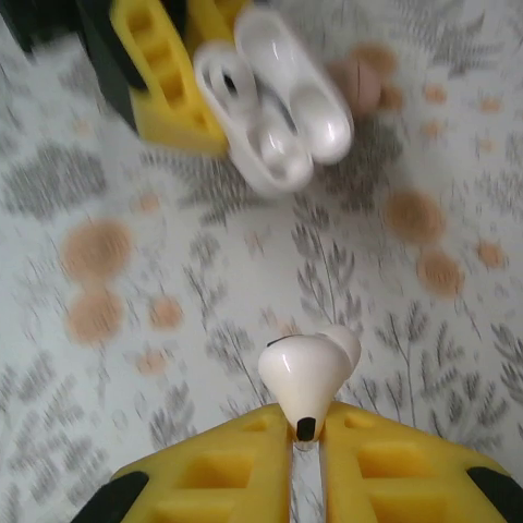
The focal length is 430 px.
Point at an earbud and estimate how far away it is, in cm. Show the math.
Position in the image: (303, 369)
Endpoints: (262, 353), (337, 392)
Apparent size = √((337 - 262)² + (392 - 353)²) = 85 px
True size ≈ 1.6 cm
Distance = focal length × true size / apparent size = 430 × 1.6 / 85 = 8.1 cm
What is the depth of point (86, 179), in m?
0.266
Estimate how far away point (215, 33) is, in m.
0.162
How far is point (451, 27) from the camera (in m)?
0.365
